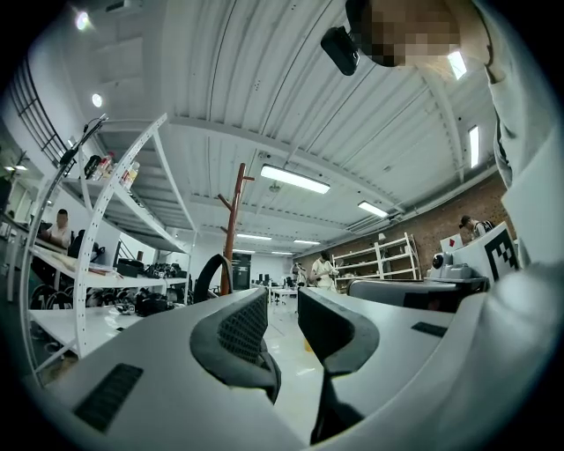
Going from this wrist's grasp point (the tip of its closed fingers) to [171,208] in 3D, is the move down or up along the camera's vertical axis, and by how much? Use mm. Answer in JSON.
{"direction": "up", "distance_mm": 255}

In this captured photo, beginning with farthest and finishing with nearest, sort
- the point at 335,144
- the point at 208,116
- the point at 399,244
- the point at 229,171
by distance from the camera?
the point at 399,244 → the point at 229,171 → the point at 335,144 → the point at 208,116

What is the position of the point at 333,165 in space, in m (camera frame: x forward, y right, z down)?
(2.070, 0.888, -1.014)

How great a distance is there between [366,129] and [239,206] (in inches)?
118.25

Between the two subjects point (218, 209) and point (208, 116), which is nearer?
point (208, 116)

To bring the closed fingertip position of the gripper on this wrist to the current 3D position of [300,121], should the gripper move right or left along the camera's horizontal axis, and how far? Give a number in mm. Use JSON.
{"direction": "right", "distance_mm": 243}

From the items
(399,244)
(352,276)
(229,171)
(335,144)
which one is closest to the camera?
(335,144)

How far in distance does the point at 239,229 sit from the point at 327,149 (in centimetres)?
388.2

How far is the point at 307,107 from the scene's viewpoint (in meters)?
1.27

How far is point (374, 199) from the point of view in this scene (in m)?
3.02

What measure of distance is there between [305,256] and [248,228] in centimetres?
292.7

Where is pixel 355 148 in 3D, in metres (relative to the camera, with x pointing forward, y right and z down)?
(1.777, 1.174, -1.209)

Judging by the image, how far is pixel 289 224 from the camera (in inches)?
171.69

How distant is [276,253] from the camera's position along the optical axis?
5.62 meters

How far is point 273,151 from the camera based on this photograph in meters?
1.66

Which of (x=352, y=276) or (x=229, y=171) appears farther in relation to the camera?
(x=352, y=276)

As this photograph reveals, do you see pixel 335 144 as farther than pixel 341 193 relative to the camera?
No

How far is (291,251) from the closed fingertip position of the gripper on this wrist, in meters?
5.55

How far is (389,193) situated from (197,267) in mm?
6971

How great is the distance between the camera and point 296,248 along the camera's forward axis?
5.53 m

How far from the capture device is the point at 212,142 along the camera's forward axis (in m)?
1.66

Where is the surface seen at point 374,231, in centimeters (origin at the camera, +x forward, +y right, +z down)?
(417.6, 330.2, 24.4)

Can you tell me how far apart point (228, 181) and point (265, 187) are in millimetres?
766

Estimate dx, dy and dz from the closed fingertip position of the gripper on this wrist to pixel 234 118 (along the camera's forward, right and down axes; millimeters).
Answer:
(1262, -601, -1405)

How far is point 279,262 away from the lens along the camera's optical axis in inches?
222.07

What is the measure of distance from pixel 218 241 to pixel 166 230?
11.723 ft

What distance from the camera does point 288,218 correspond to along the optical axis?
371.3cm
